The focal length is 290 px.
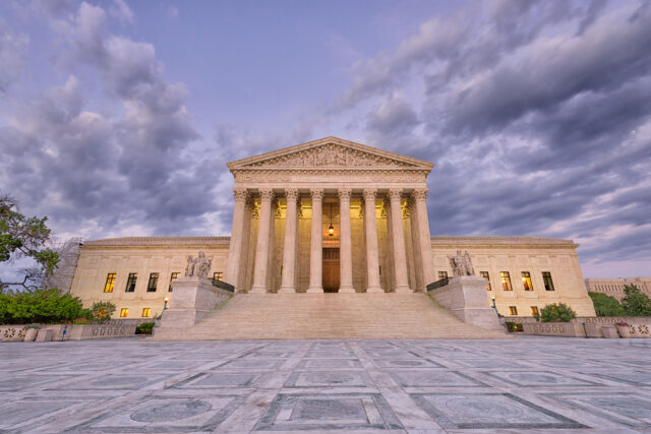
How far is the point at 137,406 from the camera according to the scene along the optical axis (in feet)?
11.0

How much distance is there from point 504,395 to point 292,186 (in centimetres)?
2640

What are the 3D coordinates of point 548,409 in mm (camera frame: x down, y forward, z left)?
(2069, 3166, -2403)

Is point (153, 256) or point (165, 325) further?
point (153, 256)

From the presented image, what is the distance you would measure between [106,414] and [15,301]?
834 inches

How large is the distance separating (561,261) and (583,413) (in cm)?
4425

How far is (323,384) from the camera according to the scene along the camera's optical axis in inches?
172

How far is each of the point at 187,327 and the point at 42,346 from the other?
19.9 feet

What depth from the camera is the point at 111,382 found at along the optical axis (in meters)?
4.71

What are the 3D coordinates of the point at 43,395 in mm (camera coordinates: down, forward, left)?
(2357, 3873, 3717)

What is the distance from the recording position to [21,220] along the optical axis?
21859mm

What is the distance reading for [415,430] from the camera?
2568mm

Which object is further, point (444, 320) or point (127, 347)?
point (444, 320)

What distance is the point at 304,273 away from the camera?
33500 mm

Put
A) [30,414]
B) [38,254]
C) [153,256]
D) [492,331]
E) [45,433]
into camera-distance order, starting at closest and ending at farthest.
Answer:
[45,433]
[30,414]
[492,331]
[38,254]
[153,256]

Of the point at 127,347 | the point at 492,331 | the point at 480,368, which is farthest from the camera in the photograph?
the point at 492,331

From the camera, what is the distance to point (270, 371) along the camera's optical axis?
5543 millimetres

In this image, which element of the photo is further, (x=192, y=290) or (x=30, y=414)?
(x=192, y=290)

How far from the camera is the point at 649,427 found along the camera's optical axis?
2627 mm

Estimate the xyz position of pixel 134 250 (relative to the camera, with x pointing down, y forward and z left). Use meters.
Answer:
(4.26, 37.38, 24.23)

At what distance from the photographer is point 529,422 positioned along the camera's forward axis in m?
2.77

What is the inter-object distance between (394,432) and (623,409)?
2.73 m

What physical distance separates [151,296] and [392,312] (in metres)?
30.1
